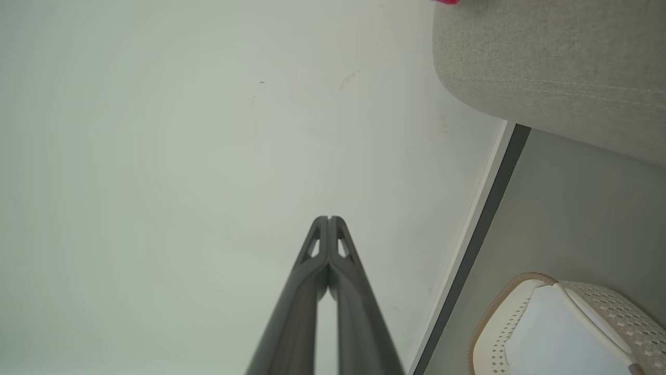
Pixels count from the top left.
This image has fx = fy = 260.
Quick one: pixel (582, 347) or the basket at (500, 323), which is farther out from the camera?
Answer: basket at (500, 323)
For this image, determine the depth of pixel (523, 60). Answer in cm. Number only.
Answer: 20.1
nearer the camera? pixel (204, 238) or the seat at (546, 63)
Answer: seat at (546, 63)
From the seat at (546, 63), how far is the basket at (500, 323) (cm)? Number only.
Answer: 48.1
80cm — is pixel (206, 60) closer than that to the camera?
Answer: yes
